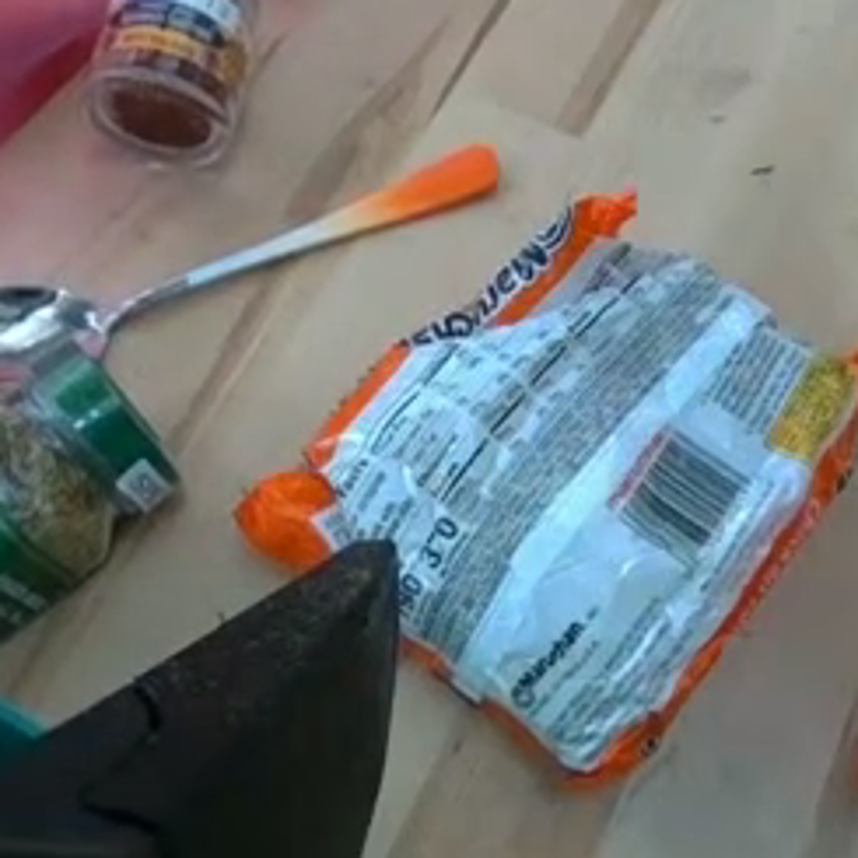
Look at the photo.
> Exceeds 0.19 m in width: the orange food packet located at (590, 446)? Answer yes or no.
No
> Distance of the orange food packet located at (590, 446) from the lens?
0.264 m from the camera.
